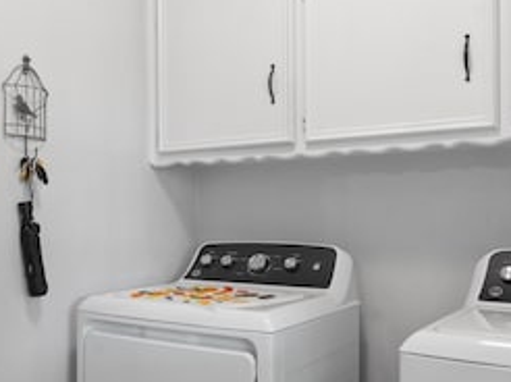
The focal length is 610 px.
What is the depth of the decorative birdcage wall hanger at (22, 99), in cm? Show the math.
Edges: (25, 55), (25, 143)
Physical size ≈ 25.8 cm
Size in pixels = 143 − 55 = 88 px
Distance from the camera = focal length × physical size / size in pixels = 610 × 25.8 / 88 = 178.8 cm
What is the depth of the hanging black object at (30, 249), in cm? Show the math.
Edges: (25, 201), (38, 297)
Physical size ≈ 28.3 cm
Size in pixels = √((38 − 25)² + (297 − 201)²) = 97 px
Distance from the camera = focal length × physical size / size in pixels = 610 × 28.3 / 97 = 178.0 cm
